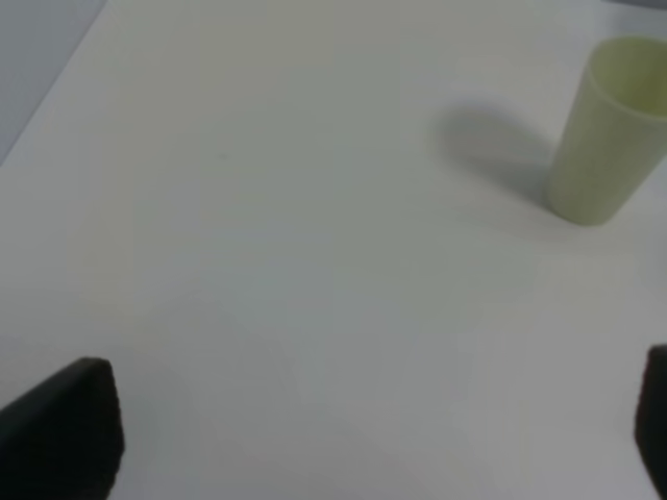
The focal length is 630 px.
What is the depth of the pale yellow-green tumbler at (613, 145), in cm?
41.3
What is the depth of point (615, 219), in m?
0.462
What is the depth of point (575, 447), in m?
0.350
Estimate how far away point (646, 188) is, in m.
0.484
